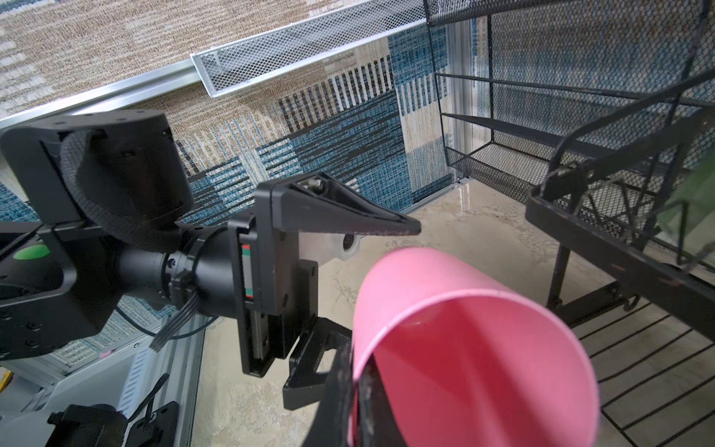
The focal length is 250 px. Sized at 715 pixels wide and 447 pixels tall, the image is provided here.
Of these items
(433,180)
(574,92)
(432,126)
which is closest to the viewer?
(574,92)

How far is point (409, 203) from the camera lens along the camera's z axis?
0.702 metres

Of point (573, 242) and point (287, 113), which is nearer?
point (573, 242)

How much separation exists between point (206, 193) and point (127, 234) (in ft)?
1.301

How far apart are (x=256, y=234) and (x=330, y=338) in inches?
4.21

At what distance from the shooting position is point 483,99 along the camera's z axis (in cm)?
54.7

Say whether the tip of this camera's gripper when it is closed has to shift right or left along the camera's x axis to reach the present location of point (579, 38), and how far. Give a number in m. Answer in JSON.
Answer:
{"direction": "right", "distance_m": 0.336}

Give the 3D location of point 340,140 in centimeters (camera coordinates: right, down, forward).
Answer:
(-2.8, -16.4, 54.8)

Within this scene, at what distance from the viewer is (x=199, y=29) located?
38.9cm

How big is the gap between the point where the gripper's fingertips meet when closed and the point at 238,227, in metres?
0.080

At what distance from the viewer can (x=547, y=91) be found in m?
0.431

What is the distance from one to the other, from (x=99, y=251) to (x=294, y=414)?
1.004ft

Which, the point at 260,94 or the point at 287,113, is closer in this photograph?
the point at 260,94

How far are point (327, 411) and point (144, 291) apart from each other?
0.151 meters

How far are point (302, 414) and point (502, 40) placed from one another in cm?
66.8

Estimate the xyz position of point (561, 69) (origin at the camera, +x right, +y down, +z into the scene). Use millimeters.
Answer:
(339, -231, 409)

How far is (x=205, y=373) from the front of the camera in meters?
0.431

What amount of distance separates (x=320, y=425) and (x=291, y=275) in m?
0.102

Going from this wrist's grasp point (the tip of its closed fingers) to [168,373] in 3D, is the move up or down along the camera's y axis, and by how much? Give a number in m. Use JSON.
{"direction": "down", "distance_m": 0.204}

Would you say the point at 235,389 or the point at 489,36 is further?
the point at 489,36

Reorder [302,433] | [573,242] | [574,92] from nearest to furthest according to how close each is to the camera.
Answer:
[573,242] → [302,433] → [574,92]

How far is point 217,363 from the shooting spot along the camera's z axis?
44.0 centimetres

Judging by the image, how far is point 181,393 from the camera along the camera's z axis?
0.410 m

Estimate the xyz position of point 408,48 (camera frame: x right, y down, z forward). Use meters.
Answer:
(0.114, -0.333, 0.519)

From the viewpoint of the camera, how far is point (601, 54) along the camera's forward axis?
1.172 ft

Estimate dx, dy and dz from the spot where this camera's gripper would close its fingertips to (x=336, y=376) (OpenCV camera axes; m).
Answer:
(-0.004, -0.006, -0.018)

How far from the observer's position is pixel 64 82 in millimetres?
359
